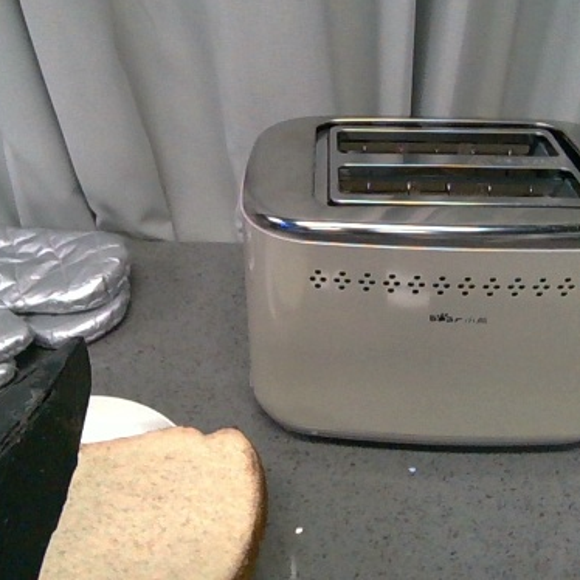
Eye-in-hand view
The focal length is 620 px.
[request] After mirroring the image left-to-right, on which side of the gripper, right or left, would the beige toaster sit?
A) right
B) left
[reply] B
[request] Would panning the wrist camera slightly left bring the beige toaster nearer the image centre?
A) no
B) yes
[reply] A
